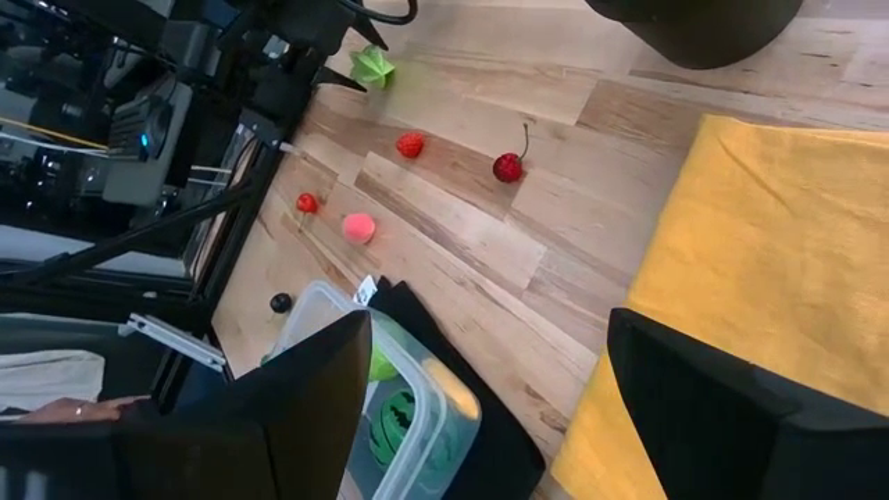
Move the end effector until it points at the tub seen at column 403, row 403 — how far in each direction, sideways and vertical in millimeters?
45 mm to the left; 142 mm down

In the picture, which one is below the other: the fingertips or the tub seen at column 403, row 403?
The tub seen at column 403, row 403

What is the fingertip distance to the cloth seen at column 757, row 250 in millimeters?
Approximately 186 mm

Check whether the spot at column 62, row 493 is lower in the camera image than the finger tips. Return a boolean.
True

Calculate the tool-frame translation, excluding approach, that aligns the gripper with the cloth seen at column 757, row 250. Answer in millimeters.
143 mm to the right; 24 mm down

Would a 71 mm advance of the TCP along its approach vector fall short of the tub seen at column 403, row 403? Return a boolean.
True

